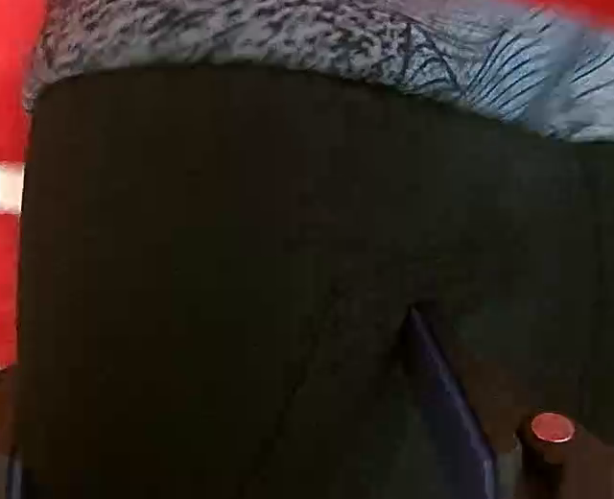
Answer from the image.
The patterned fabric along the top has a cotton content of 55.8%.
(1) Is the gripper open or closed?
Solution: It looks open
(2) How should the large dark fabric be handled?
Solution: Touch it gently and avoid pinching or pulling, as someone may be wearing it.
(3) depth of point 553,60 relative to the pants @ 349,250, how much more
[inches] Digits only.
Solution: 1.7
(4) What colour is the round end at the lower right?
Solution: The round end is pinkish red.
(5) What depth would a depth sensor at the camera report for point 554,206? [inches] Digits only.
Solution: 6.8
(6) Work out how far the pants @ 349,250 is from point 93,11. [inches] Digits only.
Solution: 2.8
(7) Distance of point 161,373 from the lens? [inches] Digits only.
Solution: 3.9
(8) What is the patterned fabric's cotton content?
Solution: 55.8%
